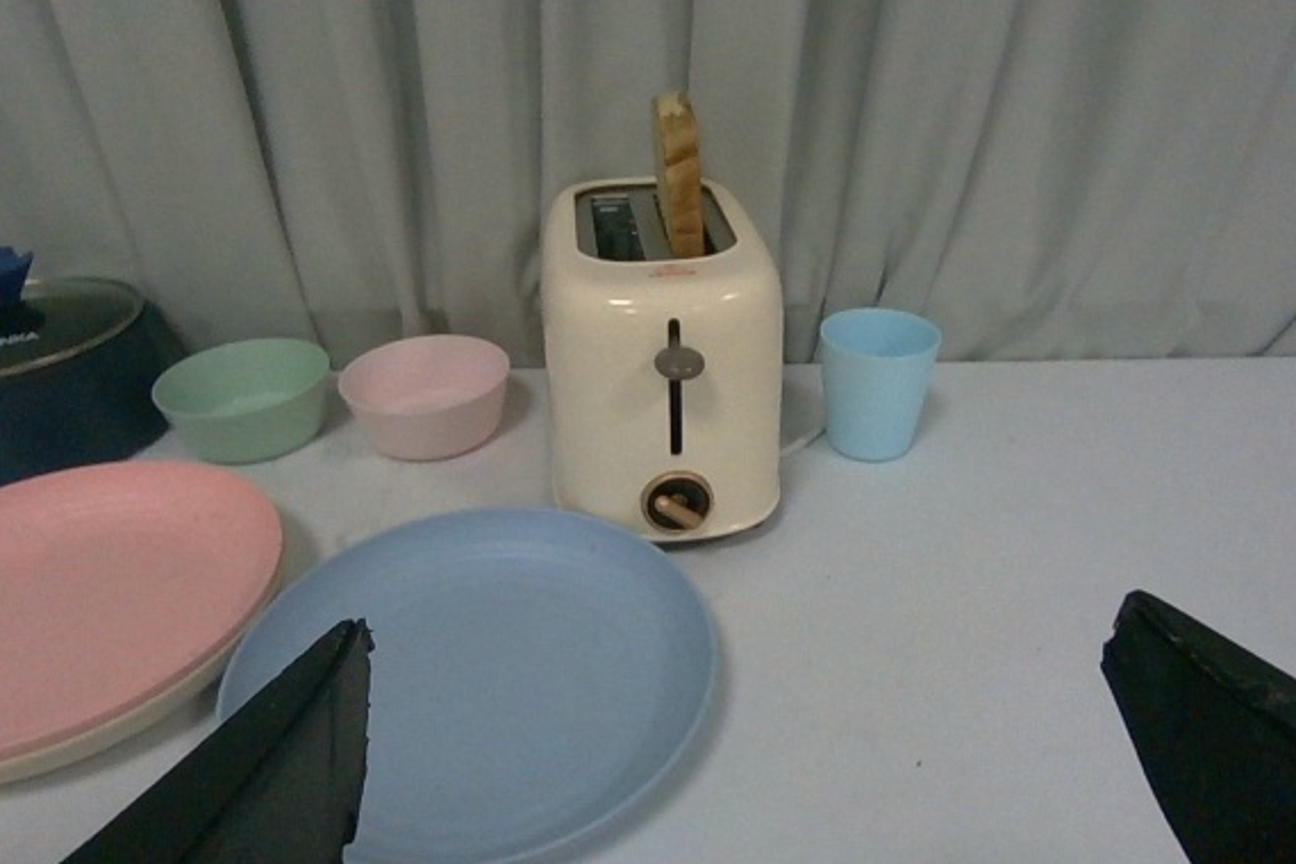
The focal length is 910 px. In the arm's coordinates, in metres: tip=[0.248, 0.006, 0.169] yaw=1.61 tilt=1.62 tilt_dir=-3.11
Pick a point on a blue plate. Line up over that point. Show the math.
Blue plate: at (480, 680)
Going straight down, the gripper lands: below the image
Gap right in the image ≈ -0.086 m
Gap up in the image ≈ 0.250 m
Image right, in the arm's axes = (cos(yaw), sin(yaw)) = (cos(1.61), sin(1.61)) = (-0.039, 0.999)
Image up, in the arm's axes = (-sin(yaw), cos(yaw)) = (-0.999, -0.039)
Move = gap right × image right + gap up × image up = -0.086 × (-0.039, 0.999) + 0.250 × (-0.999, -0.039) = (-0.246, -0.096) m
New position = tip + move = (0.248, 0.006) + (-0.246, -0.096) = (0.002, -0.090) m
Length of the move = √((-0.246)² + (-0.096)²) = 0.264 m
Lined up to begin with (within 0.02 m)? 0.264 ≥ 0.02, so no
